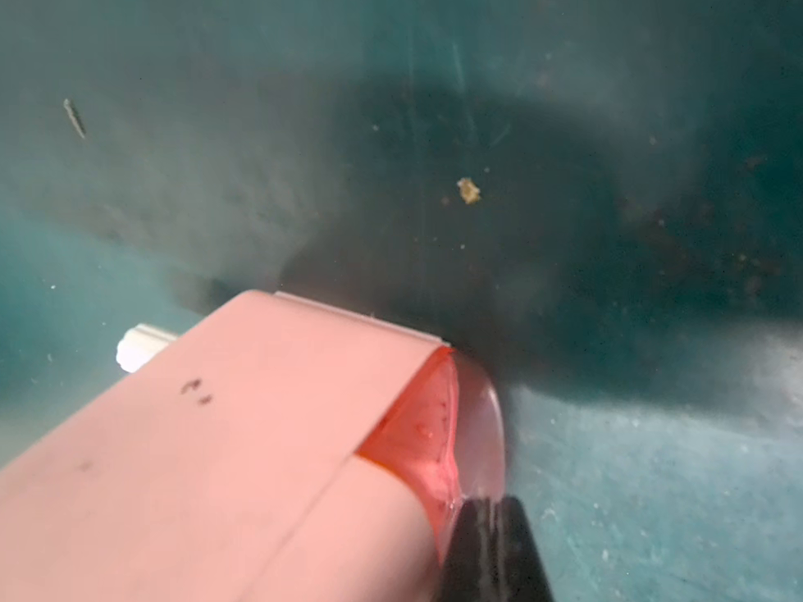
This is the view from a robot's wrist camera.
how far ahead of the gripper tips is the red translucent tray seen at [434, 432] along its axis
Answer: 1.3 cm.
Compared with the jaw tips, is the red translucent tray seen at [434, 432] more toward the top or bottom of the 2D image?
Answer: Top.
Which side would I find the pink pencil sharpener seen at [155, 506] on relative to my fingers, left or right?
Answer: Left.
